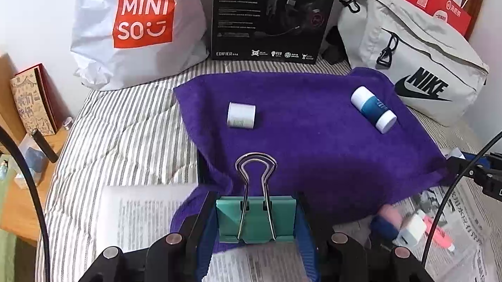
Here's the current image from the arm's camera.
Prompt: Report x, y, z in cm for the tape roll, relative to the camera, with axes x forward, y left, z up.
Response: (24.9, 1.6, 3.0)

Prompt: Provide the 3D position vector of the teal binder clip in the camera's frame, axes x forward, y left, z up, in cm.
Response: (10.6, 0.0, -4.1)

Prompt: Give me the signed offset of the blue-and-white bottle from the camera along each of the axes x forward, y left, z up, in cm.
Response: (28.6, -17.6, 4.9)

